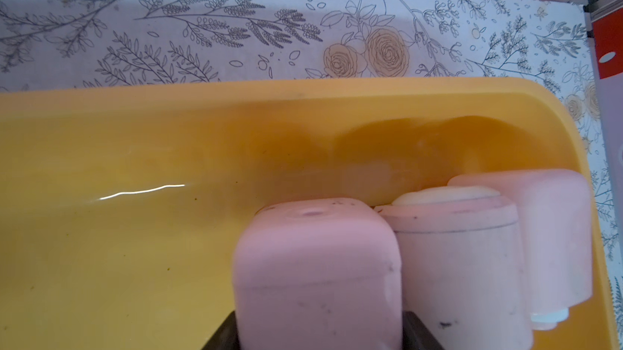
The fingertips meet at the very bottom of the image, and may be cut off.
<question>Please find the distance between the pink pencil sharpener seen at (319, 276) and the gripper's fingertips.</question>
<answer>3.7 cm</answer>
